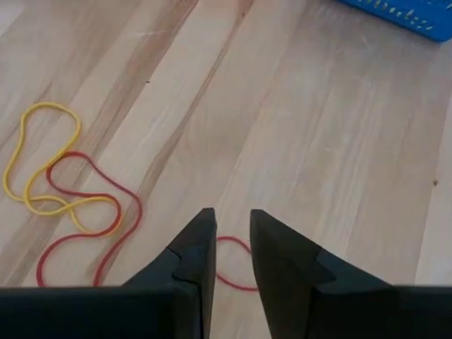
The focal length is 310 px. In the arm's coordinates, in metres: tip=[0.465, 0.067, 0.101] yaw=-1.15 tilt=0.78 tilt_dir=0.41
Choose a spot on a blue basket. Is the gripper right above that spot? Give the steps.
Blue basket: pixel (438, 18)
Where the gripper would land: (218, 262)
Offset right in the picture ≈ 0.183 m
Offset up in the picture ≈ 0.190 m
Picture right, in the arm's axes = (cos(yaw), sin(yaw)) = (cos(-1.15), sin(-1.15)) = (0.408, -0.913)
Picture up, in the arm's axes = (-sin(yaw), cos(yaw)) = (0.913, 0.408)
Move = offset right * picture right + offset up * picture up = 0.183 * (0.408, -0.913) + 0.190 * (0.913, 0.408) = (0.248, -0.090) m
New position = tip + move = (0.465, 0.067) + (0.248, -0.090) = (0.713, -0.023) m
Distance to move = sqrt(0.248^2 + (-0.090)^2) = 0.264 m
Lined up (within 0.02 m)? 0.264 >= 0.02, so no
